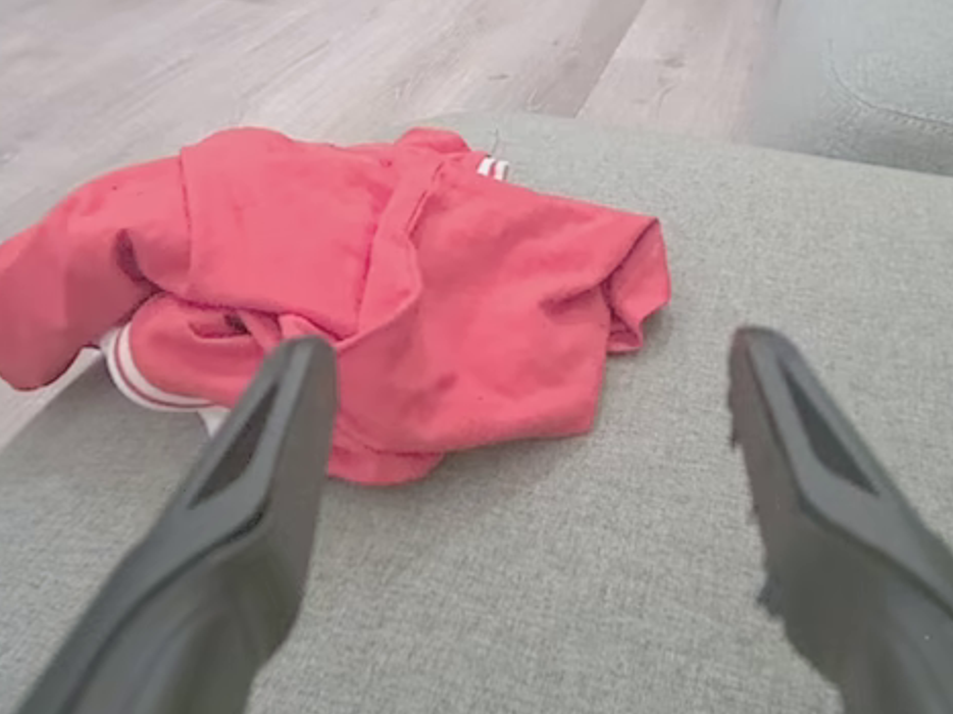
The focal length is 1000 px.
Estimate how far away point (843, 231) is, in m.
0.42
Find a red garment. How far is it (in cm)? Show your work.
Location: (474, 286)
Endpoints: (53, 210), (602, 362)
Apparent span = √((602 − 53)² + (362 − 210)²) = 570 px
True span ≈ 17.6 cm
Depth = focal length × true span ÷ apparent span = 1000 × 17.6 ÷ 570 = 30.9 cm
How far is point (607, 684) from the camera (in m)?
0.23
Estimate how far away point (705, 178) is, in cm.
47.1
